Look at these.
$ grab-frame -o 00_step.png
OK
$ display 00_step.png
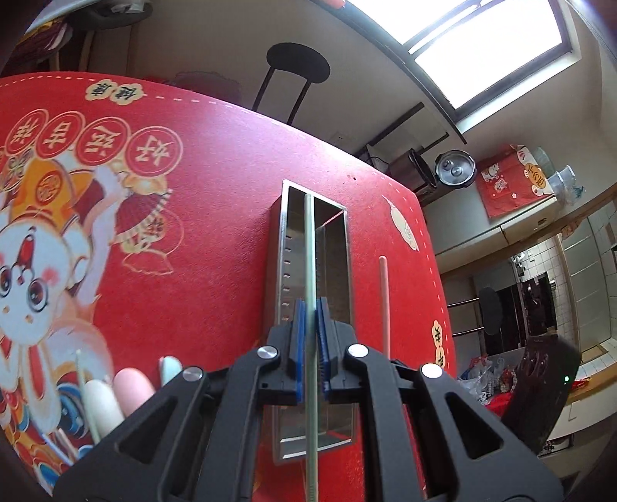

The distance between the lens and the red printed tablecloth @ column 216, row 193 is 0.250m.
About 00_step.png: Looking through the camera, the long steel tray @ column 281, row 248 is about 0.226m away.
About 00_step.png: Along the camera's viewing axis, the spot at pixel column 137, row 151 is 0.202m out.
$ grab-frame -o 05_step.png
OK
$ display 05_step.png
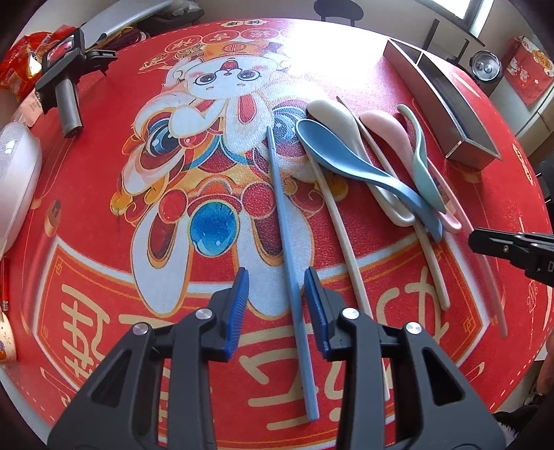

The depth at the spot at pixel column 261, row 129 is 0.176m.
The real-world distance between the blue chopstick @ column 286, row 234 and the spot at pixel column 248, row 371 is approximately 0.093m.
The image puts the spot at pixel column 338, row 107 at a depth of 0.169m.
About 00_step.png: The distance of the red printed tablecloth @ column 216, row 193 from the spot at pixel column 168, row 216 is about 0.064m.
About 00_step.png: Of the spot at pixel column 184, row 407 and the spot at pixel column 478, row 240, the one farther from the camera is the spot at pixel column 478, row 240.
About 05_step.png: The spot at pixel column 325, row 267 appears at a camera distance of 0.134m.
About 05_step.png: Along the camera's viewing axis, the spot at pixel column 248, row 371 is 0.108m out.
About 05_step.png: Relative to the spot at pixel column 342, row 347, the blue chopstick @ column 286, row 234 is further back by 0.074m.
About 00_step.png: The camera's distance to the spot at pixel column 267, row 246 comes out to 0.265m.
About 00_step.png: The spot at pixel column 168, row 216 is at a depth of 0.206m.
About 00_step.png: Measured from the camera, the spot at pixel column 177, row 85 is 0.714m away.
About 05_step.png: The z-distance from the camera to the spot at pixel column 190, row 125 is 0.178m.
